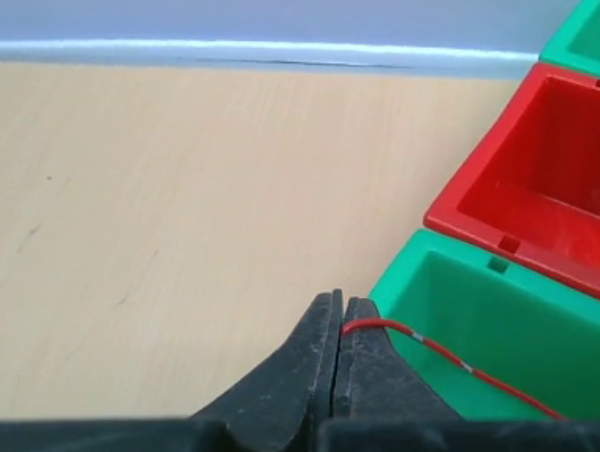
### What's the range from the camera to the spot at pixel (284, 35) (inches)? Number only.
18.3

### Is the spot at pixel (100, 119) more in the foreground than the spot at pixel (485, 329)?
no

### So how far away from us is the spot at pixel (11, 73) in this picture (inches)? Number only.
18.7

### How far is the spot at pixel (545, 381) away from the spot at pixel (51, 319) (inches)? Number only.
9.4

